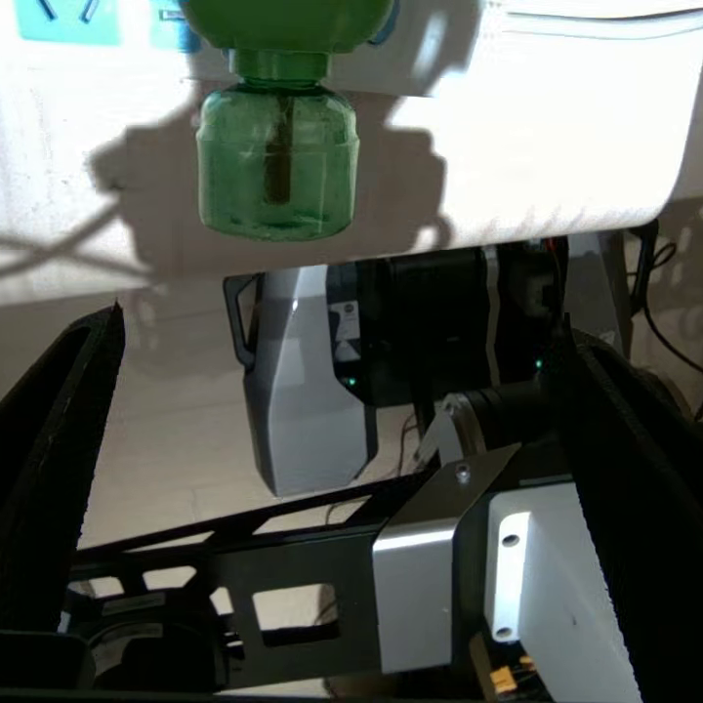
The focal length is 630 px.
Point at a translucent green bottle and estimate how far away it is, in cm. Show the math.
Position in the image: (276, 138)
Endpoints: (273, 240), (282, 52)
Span in pixels = √((282 - 273)² + (240 - 52)²) = 188 px
Physical span ≈ 4.8 cm
Distance = focal length × physical span / span in pixels = 630 × 4.8 / 188 = 16.1 cm
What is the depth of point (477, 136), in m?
0.261
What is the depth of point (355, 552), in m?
0.453
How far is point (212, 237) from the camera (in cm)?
27.8
